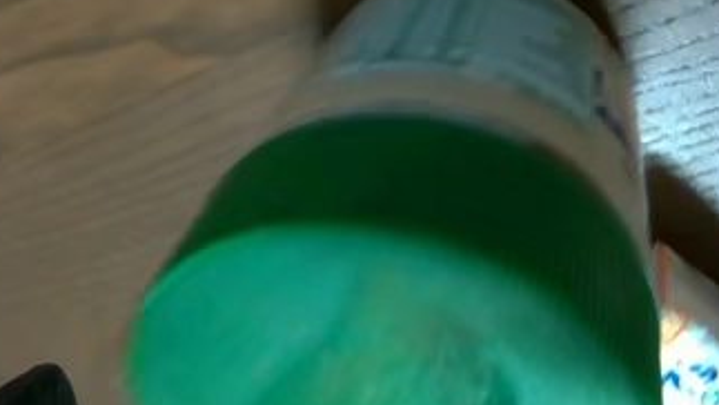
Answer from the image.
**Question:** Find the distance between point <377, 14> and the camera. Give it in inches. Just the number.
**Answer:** 4.8

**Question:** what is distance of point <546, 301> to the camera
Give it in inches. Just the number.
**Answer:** 2.8

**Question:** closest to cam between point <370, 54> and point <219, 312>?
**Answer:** point <219, 312>

